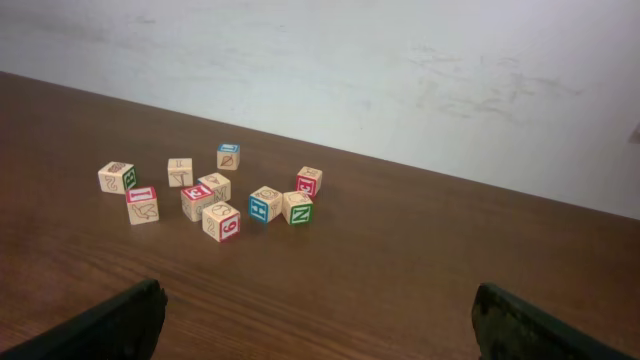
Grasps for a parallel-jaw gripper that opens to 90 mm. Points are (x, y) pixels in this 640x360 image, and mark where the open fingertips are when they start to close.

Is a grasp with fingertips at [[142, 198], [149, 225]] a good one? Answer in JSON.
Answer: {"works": true}

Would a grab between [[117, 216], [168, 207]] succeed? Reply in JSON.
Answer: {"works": true}

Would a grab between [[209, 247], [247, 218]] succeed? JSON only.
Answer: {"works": true}

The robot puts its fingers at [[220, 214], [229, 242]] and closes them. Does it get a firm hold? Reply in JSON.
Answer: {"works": true}

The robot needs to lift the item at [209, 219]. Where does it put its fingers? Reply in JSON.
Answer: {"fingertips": [[201, 245], [244, 216]]}

